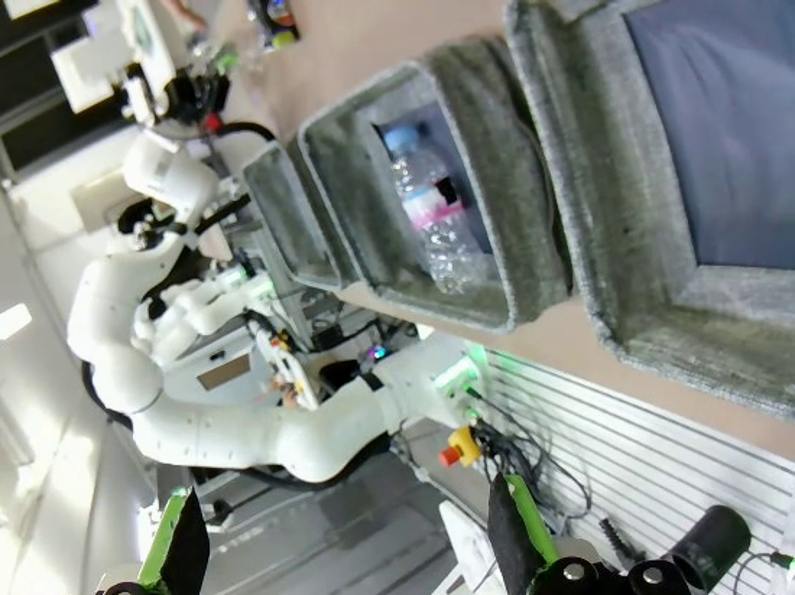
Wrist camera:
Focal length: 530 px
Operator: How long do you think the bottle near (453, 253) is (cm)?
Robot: 17.3 centimetres
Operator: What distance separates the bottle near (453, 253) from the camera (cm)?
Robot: 48.0 centimetres
